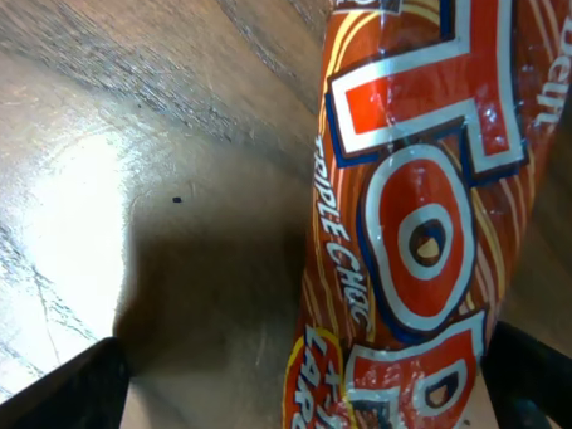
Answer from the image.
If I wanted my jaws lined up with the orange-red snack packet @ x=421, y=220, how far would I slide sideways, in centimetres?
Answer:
2.0cm to the right.
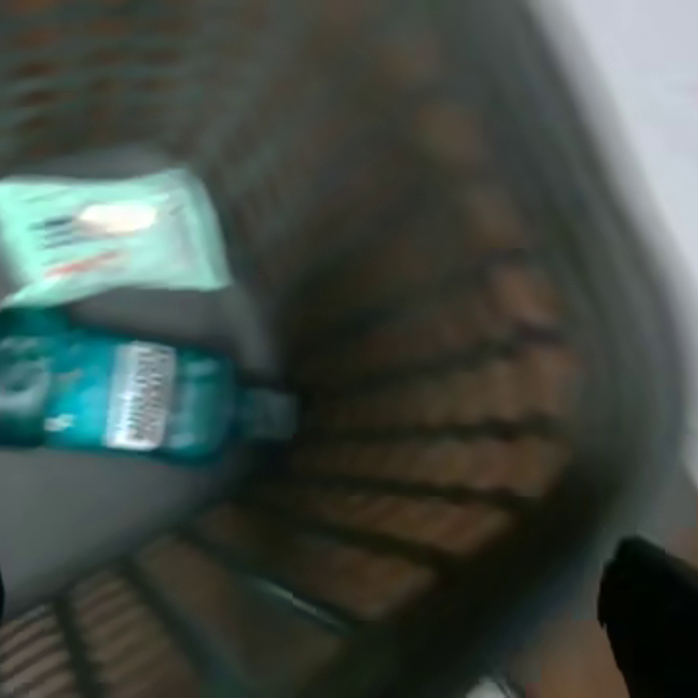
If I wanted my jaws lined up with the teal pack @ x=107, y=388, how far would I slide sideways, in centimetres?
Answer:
10.1cm to the left.
